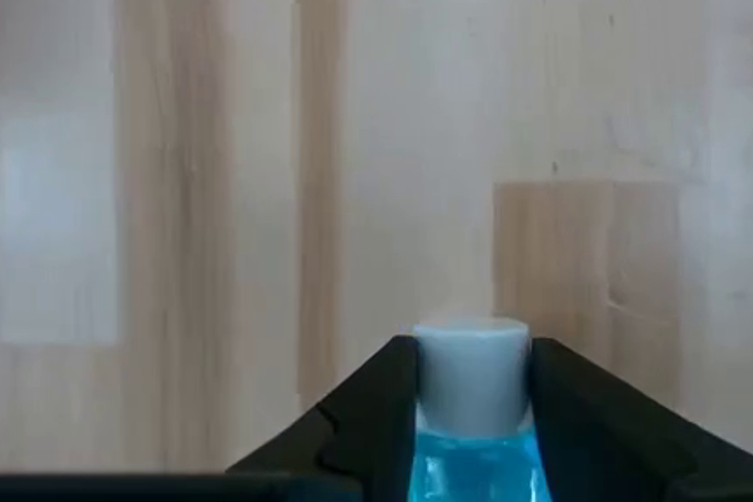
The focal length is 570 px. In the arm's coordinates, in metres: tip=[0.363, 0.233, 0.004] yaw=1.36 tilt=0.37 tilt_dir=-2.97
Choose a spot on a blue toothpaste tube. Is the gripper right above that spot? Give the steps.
Blue toothpaste tube: at (471, 461)
Where the gripper would land: (475, 359)
Error right in the picture ≈ -0.001 m
Error up in the picture ≈ -0.020 m
Picture right, in the arm's axes = (cos(yaw), sin(yaw)) = (cos(1.36), sin(1.36)) = (0.209, 0.978)
Picture up, in the arm's axes = (-sin(yaw), cos(yaw)) = (-0.978, 0.209)
Move = error right * picture right + error up * picture up = -0.001 * (0.209, 0.978) + (-0.020) * (-0.978, 0.209) = (0.019, -0.005) m
Goal = tip + move = (0.363, 0.233) + (0.019, -0.005) = (0.382, 0.228) m
Distance to move = sqrt(0.019^2 + (-0.005)^2) = 0.01965 m
Lined up (within 0.02 m)? 0.01965 < 0.02, so yes
